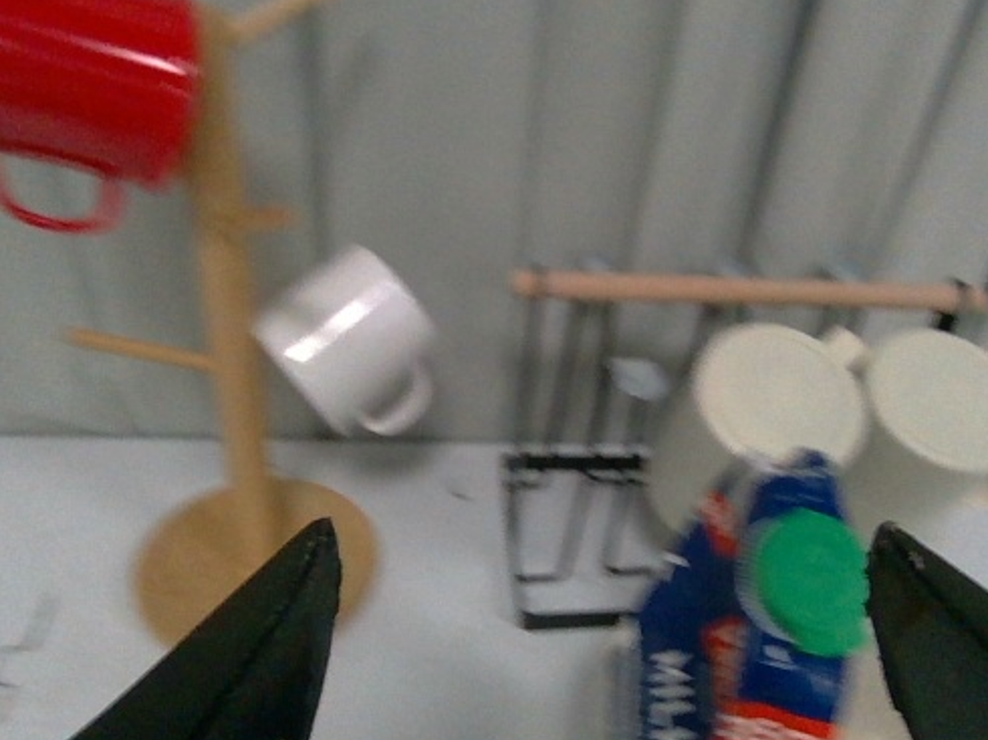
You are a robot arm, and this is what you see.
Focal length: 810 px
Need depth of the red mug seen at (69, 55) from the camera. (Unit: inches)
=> 10 in.
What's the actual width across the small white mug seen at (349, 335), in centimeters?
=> 7 cm.
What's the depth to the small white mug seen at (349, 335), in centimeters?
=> 36 cm.
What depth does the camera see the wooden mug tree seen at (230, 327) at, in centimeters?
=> 34 cm.
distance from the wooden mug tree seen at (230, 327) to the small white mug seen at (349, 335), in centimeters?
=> 5 cm.
